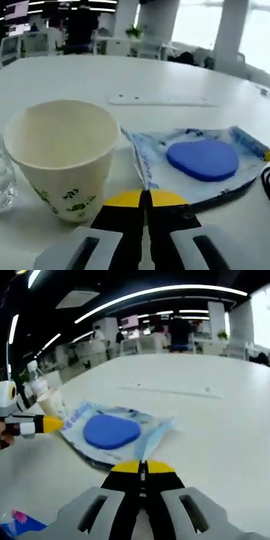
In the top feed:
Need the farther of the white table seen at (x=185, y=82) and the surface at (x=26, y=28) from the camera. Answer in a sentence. My answer is the surface at (x=26, y=28).
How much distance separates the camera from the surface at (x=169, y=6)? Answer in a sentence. I'd estimate 346.6 cm.
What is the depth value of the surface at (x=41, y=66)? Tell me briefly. Roughly 47.7 cm.
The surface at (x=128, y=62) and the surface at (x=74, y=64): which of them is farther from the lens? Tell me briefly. the surface at (x=128, y=62)
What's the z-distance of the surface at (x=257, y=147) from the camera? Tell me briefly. Estimated at 18.7 cm.
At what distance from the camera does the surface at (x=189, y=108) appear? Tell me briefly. Looks like 33.2 cm.
